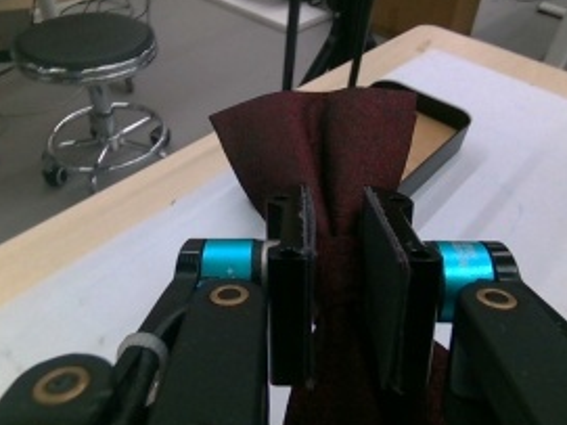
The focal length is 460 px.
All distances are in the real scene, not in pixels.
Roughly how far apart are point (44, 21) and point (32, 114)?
0.55m

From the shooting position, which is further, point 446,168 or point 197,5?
point 197,5

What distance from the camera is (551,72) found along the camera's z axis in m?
0.56

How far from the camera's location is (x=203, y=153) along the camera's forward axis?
0.42 meters

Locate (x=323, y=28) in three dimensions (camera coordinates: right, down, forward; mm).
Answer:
(187, -860, 2096)

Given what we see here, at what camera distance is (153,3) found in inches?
88.86

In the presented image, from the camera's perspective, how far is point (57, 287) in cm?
29.0

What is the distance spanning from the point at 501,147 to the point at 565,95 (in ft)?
0.61

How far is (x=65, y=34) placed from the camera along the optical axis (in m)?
1.03

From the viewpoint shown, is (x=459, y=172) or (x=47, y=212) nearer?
(x=459, y=172)

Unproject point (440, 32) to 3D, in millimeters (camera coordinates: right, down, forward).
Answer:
(225, -258, 640)

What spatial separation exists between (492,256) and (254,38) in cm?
208.4

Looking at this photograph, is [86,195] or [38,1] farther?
[38,1]

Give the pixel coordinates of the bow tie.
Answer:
[319,135]

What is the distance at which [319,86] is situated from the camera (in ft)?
1.68

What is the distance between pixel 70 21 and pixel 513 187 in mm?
1090

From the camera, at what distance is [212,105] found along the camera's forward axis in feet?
5.30

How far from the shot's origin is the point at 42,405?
0.05 m
